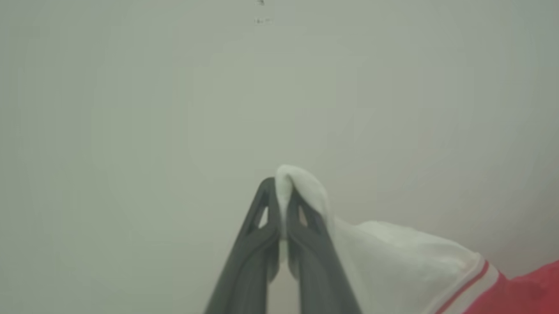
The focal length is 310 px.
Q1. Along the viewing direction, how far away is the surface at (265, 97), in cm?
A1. It's roughly 34.6 cm from the lens.

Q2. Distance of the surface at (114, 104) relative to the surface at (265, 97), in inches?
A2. They're about 6.2 in apart.

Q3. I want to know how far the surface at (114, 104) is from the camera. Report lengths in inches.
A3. Roughly 13.2 in from the viewpoint.

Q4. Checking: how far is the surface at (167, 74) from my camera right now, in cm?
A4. Approximately 33.8 cm.

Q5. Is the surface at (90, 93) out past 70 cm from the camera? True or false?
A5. false

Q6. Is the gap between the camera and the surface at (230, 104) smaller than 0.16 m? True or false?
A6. false

